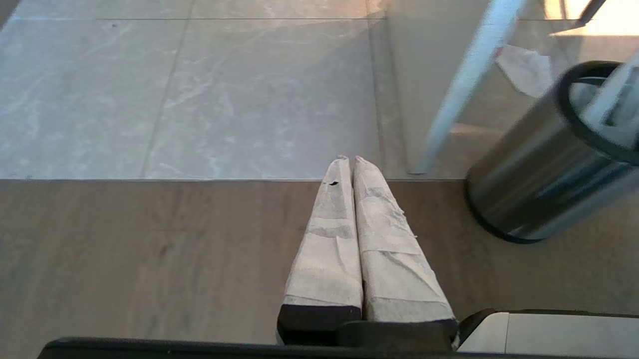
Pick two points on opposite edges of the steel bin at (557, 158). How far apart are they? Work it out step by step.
Physical size ≈ 22.3 cm
Opposite edges: (529, 109), (589, 214)
Size in the image = √((589 - 529)² + (214 - 109)²) = 121 px
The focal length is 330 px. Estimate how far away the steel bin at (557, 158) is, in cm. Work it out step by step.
Depth = focal length · physical size / size in the image = 330 · 22.3 / 121 = 60.8 cm
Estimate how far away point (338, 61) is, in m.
1.003
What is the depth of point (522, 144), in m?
0.600
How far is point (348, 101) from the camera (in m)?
0.928
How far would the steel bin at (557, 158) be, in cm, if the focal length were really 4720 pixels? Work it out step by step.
Depth = focal length · physical size / size in the image = 4720 · 22.3 / 121 = 869.9 cm
